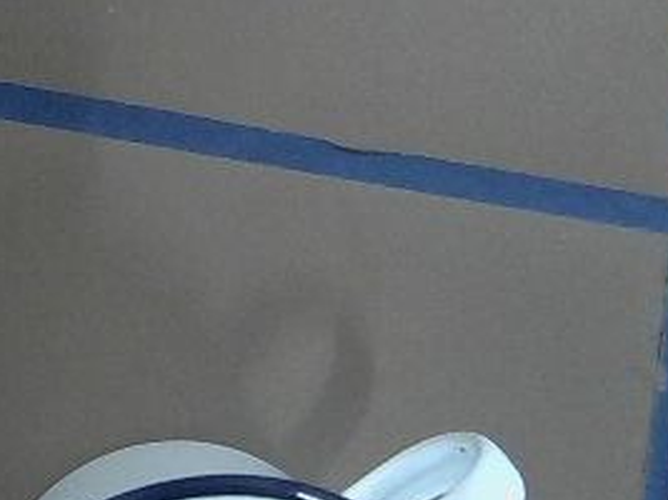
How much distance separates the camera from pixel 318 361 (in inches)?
12.10

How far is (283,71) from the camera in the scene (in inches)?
12.09

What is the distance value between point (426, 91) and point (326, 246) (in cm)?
5.0

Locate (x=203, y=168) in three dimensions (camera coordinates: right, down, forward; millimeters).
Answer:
(-34, -21, 302)

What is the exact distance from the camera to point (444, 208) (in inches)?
12.44

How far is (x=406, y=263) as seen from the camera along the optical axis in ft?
1.03

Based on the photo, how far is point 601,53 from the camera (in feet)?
1.07

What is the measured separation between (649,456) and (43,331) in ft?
0.54

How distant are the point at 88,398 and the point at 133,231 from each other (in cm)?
4.4

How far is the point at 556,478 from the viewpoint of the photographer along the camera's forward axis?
0.32 metres

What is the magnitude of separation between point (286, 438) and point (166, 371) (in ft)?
0.12

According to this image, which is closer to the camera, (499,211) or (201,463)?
(201,463)

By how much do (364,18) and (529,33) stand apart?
0.05 metres

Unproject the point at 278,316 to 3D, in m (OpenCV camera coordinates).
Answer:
(-0.014, 0.017, 0.305)

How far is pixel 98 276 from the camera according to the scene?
295mm

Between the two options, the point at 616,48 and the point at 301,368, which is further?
the point at 616,48

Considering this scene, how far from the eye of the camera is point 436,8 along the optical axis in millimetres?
317

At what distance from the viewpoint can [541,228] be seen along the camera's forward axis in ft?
1.05

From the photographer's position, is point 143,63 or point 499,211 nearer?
point 143,63

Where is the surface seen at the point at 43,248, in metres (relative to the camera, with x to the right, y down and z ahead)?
(-0.074, 0.000, 0.292)

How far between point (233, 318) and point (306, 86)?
0.06m
